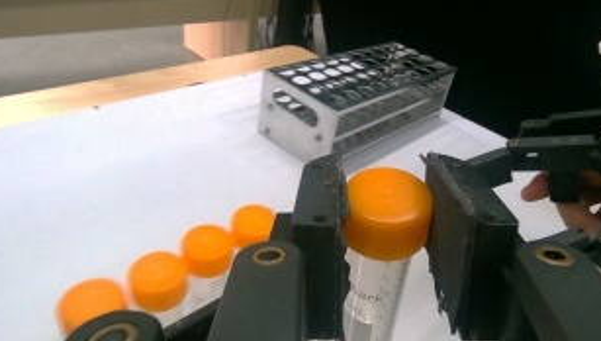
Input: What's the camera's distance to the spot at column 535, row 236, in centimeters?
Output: Close to 39.2 cm.
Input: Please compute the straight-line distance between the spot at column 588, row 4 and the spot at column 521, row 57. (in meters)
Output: About 0.184 m, straight-line.
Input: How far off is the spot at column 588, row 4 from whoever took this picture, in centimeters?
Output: Approximately 85.5 cm.
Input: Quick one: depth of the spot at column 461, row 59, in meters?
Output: The camera is 1.166 m from the spot at column 461, row 59.
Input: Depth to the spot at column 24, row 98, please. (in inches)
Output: About 20.2 in.
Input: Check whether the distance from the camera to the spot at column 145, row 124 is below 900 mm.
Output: Yes.
